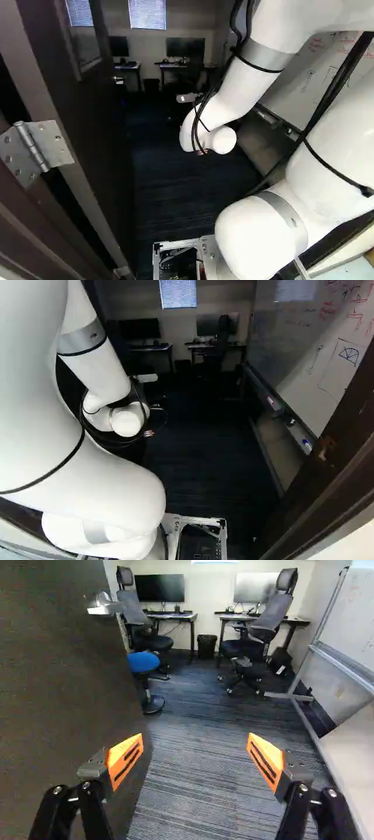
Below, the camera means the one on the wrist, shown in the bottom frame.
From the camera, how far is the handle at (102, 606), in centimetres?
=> 43.6 cm
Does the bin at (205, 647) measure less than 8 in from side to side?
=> nope
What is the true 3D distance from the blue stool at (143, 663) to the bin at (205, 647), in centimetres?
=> 174.3 cm
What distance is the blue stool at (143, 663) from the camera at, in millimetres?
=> 1165 mm
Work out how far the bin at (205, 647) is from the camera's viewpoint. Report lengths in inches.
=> 102.4 in
